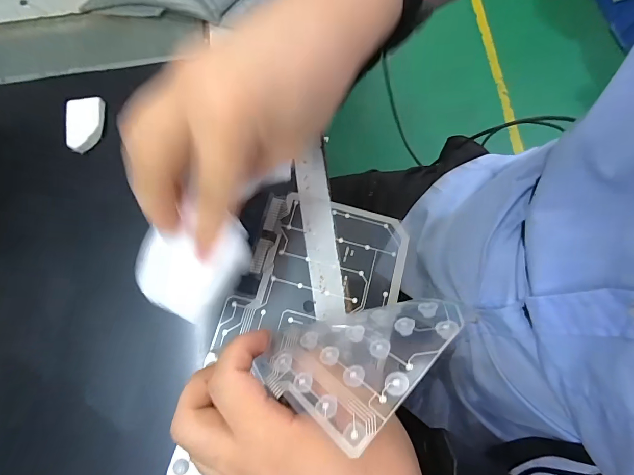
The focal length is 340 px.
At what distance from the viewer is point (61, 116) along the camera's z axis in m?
0.260

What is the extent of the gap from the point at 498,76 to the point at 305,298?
142.9cm

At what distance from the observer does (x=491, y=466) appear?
1.178ft

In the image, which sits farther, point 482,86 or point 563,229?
point 482,86

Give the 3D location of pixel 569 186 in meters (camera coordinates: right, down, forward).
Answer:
(0.163, -0.033, 0.221)

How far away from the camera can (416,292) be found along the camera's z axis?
1.298 feet

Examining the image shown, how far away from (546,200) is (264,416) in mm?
225

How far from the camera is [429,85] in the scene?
1347mm

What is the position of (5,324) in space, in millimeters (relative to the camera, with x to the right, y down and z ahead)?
(-212, 60, 234)

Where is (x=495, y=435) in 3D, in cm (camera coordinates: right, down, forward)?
(18.3, 20.4, 35.4)

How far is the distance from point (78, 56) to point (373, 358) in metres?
0.329

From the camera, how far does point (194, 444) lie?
170 mm

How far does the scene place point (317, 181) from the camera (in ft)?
0.827

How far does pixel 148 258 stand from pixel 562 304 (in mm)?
256

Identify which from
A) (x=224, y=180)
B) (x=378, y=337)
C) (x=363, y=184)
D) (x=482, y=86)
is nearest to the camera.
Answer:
(x=224, y=180)

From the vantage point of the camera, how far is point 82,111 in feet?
0.853

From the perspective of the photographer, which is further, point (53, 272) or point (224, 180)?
point (53, 272)

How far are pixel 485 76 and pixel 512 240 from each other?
1.263 metres

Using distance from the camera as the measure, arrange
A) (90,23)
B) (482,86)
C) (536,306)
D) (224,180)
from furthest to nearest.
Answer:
(482,86) > (90,23) > (536,306) > (224,180)

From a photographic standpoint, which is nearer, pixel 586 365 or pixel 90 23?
pixel 586 365

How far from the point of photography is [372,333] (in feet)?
0.598

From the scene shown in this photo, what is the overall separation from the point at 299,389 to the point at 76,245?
195mm

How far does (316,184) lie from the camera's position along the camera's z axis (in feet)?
0.827
